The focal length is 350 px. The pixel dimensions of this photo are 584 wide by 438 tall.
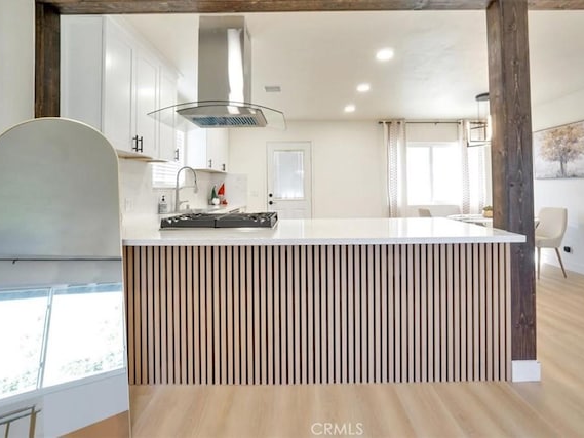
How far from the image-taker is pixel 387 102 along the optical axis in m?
5.22

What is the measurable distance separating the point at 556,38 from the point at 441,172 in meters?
3.68

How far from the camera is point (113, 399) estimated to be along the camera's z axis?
5.45ft

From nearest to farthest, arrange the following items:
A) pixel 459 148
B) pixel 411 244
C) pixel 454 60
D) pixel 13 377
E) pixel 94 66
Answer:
pixel 13 377, pixel 411 244, pixel 94 66, pixel 454 60, pixel 459 148

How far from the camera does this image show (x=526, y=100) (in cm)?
207

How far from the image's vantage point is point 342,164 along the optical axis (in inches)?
260

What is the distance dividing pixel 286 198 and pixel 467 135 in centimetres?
347

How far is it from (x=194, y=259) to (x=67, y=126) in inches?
36.9

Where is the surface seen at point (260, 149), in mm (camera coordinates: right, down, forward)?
(-602, -1328, 6619)

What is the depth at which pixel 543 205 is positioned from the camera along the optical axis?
17.4 ft

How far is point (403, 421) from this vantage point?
5.67 feet

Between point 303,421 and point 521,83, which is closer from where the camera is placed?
point 303,421

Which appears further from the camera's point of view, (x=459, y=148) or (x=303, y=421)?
(x=459, y=148)

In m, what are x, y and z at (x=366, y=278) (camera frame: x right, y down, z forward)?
(0.46, 0.36, 2.10)

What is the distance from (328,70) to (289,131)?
2.80 meters

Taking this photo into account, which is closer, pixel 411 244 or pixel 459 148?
pixel 411 244

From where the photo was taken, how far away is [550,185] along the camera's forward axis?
513 cm

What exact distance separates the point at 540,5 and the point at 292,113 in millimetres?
4122

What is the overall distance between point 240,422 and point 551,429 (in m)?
1.52

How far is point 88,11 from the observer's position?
2.19 meters

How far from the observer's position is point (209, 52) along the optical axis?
2693 millimetres

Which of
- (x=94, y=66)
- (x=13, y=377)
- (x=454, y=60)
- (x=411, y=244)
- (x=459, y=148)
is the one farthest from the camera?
(x=459, y=148)

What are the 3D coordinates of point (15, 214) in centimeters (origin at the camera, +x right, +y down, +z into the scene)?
(-128, -2, 164)
